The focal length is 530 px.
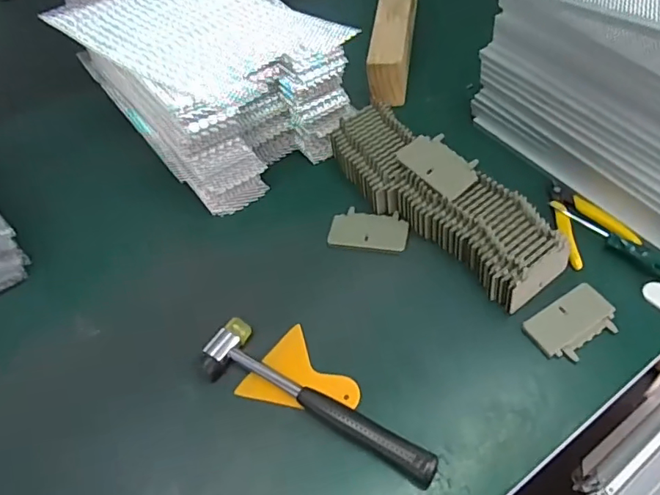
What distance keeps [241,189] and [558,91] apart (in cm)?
37.6

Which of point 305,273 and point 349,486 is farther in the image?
point 305,273

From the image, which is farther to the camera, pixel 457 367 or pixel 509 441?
pixel 457 367

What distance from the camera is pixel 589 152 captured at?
552mm

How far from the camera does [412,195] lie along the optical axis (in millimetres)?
563

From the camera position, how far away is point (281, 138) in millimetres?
680

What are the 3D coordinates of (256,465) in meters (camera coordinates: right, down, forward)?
(-0.062, 0.188, 0.461)

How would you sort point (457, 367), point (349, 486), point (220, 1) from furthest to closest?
point (220, 1), point (457, 367), point (349, 486)

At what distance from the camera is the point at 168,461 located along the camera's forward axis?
0.470 meters

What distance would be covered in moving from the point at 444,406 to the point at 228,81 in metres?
0.395

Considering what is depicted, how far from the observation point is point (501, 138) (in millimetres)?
647

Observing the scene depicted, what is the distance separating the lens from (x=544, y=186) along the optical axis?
59.4 centimetres

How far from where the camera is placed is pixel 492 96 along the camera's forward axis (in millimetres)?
637

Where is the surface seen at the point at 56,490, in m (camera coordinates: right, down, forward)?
(-0.228, 0.206, 0.468)

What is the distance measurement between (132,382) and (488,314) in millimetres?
345

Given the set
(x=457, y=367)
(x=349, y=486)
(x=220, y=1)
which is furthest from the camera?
(x=220, y=1)

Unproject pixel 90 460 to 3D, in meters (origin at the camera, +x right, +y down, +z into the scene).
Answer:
(-0.205, 0.185, 0.479)

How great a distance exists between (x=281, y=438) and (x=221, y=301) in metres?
0.162

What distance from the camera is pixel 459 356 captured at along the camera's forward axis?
19.29 inches

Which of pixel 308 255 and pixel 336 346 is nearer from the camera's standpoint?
pixel 336 346

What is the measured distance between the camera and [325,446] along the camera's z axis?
1.495 feet

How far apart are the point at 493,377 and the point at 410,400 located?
81mm

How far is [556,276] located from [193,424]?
0.376m
